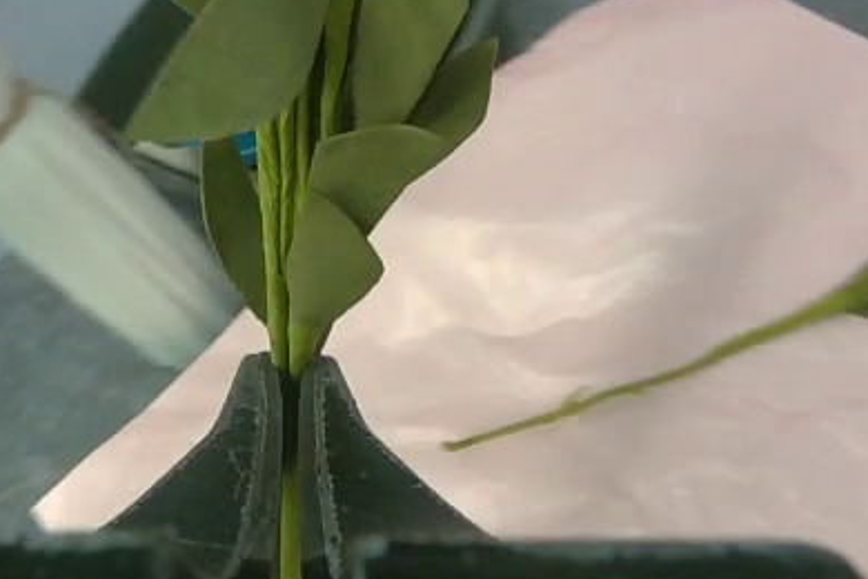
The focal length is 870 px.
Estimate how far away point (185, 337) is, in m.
0.567
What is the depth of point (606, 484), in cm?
42.0
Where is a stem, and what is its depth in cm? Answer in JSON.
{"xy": [837, 301], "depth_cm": 41.0}
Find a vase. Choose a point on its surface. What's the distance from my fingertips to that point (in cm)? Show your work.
Where the fingertips would meet: pixel (296, 380), depth ~ 14.9 cm
Vase: pixel (27, 165), depth ~ 45.4 cm
Ahead = object depth - fingertip depth = 45.4 - 14.9 = 30.5 cm
Right of the fingertips ~ -14.5 cm
Down from the fingertips ~ -6.9 cm
Distance = sqrt(ahead**2 + right**2 + down**2) = sqrt(30.5**2 + (-14.5)**2 + (-6.9)**2) = 34.5 cm
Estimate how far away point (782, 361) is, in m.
0.411
